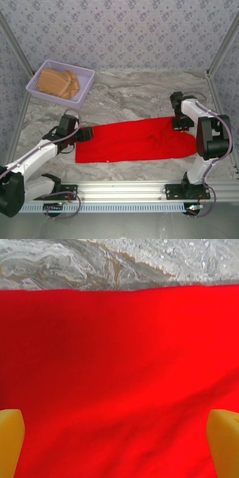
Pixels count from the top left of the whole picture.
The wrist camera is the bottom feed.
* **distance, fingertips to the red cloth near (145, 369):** 8 centimeters.
